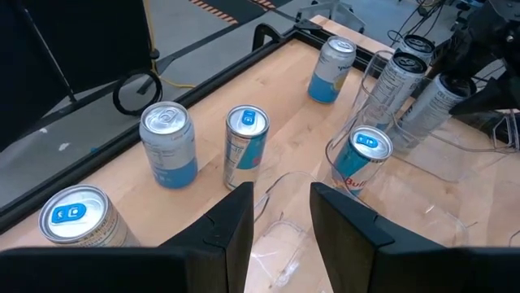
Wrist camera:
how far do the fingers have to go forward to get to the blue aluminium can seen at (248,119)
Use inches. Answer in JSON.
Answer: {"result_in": 8.4}
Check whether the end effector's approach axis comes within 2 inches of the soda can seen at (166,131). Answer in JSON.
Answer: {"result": false}
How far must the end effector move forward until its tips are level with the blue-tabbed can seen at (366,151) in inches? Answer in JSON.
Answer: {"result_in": 7.4}
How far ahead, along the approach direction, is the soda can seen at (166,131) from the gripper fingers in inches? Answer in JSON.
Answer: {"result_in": 7.7}
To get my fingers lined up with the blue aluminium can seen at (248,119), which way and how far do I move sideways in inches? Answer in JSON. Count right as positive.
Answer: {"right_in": -1.1}
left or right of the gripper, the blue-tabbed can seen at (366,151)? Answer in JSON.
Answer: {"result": "right"}
